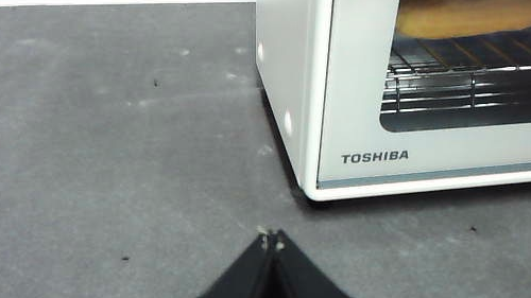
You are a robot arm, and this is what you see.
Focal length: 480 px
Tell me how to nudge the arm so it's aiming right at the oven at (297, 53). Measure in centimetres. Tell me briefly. Correction is 1.3 centimeters to the right and 2.7 centimeters up.
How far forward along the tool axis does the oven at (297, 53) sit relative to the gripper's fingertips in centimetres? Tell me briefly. Close to 16.7 centimeters.
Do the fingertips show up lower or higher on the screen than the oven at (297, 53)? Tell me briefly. In the picture, the fingertips appear lower than the oven at (297, 53).
